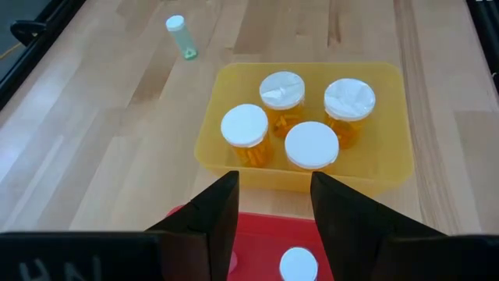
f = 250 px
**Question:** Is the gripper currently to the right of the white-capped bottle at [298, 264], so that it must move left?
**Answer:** No

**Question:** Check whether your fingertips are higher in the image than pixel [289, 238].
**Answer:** Yes.

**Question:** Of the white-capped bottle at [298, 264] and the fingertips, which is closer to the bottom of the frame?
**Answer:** The white-capped bottle at [298, 264] is nearer the bottom of the frame than the fingertips.

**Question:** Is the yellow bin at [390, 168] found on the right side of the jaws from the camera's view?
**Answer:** Yes

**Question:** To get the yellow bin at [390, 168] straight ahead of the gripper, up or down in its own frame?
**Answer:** To aim directly at the yellow bin at [390, 168], the end effector must shift, in its own frame, down.

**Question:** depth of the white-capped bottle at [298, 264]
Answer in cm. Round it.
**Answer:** The image puts the white-capped bottle at [298, 264] at a depth of 18 centimeters.

